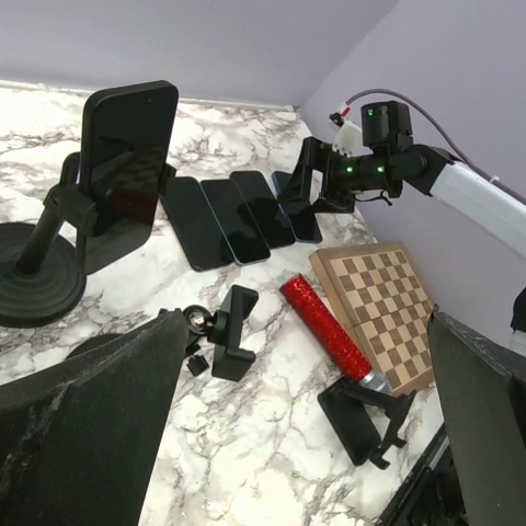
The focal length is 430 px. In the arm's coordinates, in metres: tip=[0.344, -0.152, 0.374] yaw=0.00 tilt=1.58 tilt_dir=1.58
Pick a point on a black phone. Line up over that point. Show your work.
Black phone: at (129, 119)
Spot straight below the gripper: (41, 502)
Offset right in the picture ~ -0.078 m (as if seen from straight overhead; perspective puts the point's pixel right of the landing spot)
Offset up in the picture ~ 0.157 m
Picture right, in the arm's axes = (cos(yaw), sin(yaw)) = (cos(0.00), sin(0.00)) = (1.000, 0.000)
Picture up, in the arm's axes = (-sin(yaw), cos(yaw)) = (0.000, 1.000)
Move = offset right * picture right + offset up * picture up = -0.078 * (1.000, 0.000) + 0.157 * (0.000, 1.000) = (-0.078, 0.157) m
New position = tip + move = (0.344, -0.152) + (-0.078, 0.157) = (0.266, 0.005) m
Distance to move = sqrt((-0.078)**2 + 0.157**2) = 0.175 m
Lined up to begin with (within 0.02 m)? 0.175 >= 0.02, so no
